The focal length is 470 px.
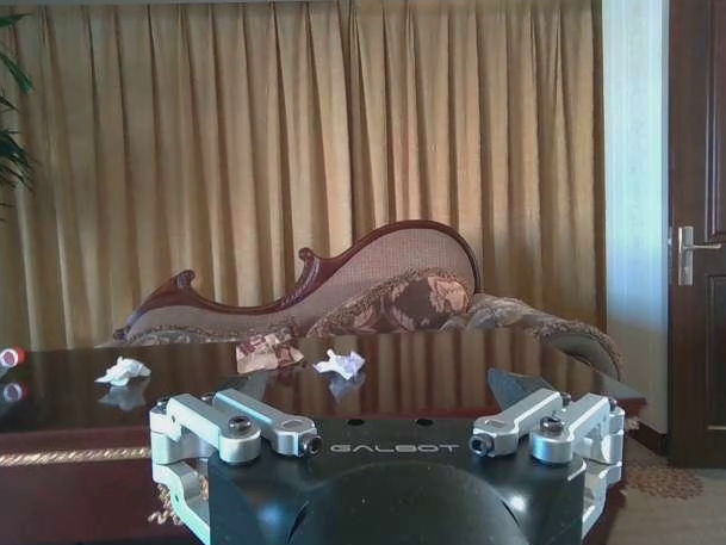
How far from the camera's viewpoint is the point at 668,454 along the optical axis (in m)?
1.992

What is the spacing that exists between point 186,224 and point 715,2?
264.9cm

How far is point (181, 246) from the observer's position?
268.2 centimetres

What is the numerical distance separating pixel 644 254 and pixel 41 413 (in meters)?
2.275

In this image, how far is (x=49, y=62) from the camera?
2546 millimetres

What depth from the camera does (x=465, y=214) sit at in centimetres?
279.8

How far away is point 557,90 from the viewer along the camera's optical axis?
9.171 feet

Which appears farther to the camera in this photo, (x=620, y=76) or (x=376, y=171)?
(x=376, y=171)

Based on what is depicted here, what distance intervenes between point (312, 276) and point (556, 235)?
1.571m

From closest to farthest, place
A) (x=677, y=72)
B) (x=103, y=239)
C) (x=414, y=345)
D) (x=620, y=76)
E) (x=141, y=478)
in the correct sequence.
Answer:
(x=141, y=478)
(x=414, y=345)
(x=677, y=72)
(x=620, y=76)
(x=103, y=239)

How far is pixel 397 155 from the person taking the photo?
2.758m

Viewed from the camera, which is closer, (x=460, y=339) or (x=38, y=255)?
(x=460, y=339)

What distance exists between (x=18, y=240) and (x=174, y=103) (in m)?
1.186

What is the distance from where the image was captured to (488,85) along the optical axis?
2.758 metres

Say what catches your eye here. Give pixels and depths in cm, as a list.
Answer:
- wrapper (264,352): 82.3 cm

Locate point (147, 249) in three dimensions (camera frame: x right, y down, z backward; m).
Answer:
(-1.248, -0.132, -2.674)

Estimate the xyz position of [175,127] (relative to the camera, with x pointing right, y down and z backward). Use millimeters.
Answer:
(-1066, -830, -2629)

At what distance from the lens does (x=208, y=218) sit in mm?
2683
